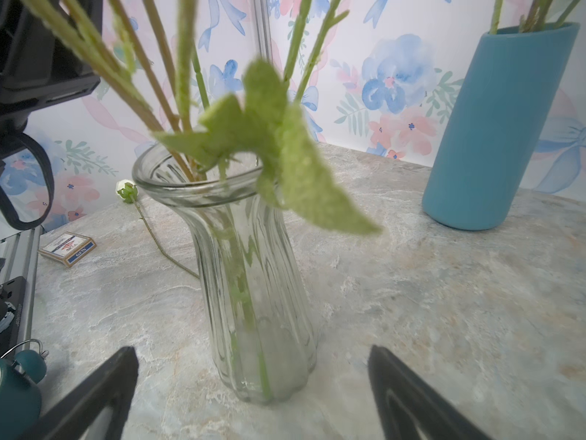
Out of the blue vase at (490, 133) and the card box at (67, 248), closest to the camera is the blue vase.
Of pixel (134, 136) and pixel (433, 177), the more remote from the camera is pixel (134, 136).
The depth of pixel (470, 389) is 9.4 inches.
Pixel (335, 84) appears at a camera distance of 25.8 inches.
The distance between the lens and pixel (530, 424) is 8.7 inches.
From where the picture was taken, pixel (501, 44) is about 11.2 inches away.
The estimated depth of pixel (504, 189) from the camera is 13.9 inches.
